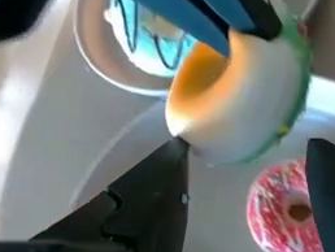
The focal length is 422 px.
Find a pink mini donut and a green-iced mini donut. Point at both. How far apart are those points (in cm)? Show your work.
Pink mini donut: at (286, 213), depth ≈ 19.4 cm
Green-iced mini donut: at (240, 96), depth ≈ 9.8 cm
Gap in the image plane ≈ 6.2 cm
Depth gap = 19.4 - 9.8 = 9.6 cm
Total distance = sqrt(gap in the image plane^2 + depth gap^2) = sqrt(6.2^2 + 9.6^2) = 11.4 cm
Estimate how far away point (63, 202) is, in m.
0.263
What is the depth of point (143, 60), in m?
0.258
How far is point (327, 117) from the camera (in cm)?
21.7
